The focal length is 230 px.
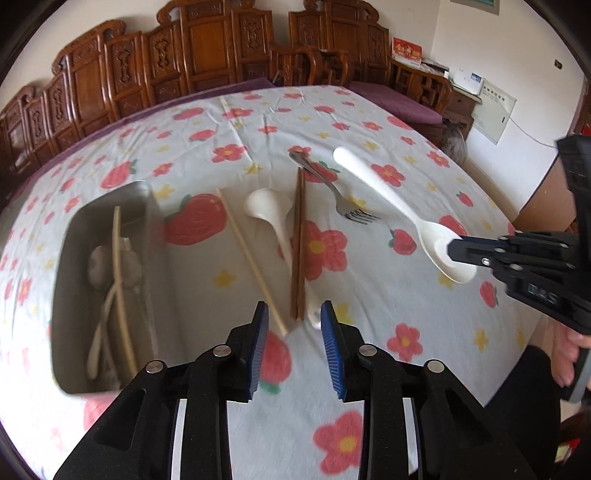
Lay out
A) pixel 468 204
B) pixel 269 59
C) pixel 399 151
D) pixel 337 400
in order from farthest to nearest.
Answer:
pixel 269 59
pixel 399 151
pixel 468 204
pixel 337 400

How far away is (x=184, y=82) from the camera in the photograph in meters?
0.824

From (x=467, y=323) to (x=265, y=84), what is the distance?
118.2 centimetres

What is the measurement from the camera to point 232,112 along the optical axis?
1.373 ft

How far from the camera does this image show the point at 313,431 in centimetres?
12.8

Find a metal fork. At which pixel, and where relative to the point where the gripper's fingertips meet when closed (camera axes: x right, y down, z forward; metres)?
(338,196), offset (0.052, -0.101, 0.132)

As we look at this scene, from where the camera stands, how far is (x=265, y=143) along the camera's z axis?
1.099 ft

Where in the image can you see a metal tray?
[70, 266]

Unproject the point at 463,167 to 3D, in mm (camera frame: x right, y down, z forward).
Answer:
(1322, -662, 1339)

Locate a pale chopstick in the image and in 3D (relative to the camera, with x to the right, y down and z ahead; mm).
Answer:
[251,259], at (-40, 7, 210)

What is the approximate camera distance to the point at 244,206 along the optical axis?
251 millimetres

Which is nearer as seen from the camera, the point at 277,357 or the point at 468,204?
the point at 277,357

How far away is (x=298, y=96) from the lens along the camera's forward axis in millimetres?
498

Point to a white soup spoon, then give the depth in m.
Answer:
(272, 212), 0.218 m

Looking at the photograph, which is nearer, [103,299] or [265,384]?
[265,384]

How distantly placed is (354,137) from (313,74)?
46.6 centimetres

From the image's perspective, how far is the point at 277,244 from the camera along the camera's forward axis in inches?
8.76

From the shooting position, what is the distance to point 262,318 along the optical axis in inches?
4.10

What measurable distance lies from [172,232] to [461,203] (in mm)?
409

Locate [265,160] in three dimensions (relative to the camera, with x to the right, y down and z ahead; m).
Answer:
(-0.042, -0.129, 0.304)

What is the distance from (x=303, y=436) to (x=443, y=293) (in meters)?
0.188
